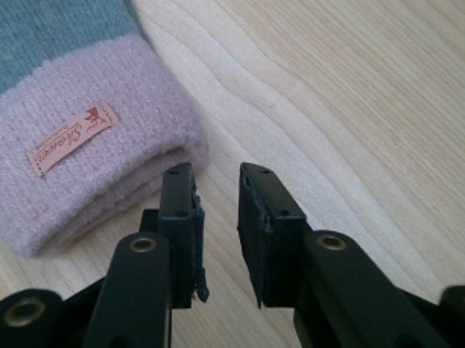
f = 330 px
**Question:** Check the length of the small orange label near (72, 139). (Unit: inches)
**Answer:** I make the small orange label near (72, 139) about 1.5 inches.

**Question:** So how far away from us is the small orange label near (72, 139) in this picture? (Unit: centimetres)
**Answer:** Maybe 12.7 centimetres.

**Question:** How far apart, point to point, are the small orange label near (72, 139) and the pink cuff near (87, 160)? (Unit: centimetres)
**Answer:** Close to 1.0 centimetres.

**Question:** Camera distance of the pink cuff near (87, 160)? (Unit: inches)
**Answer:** 4.9 inches or so.

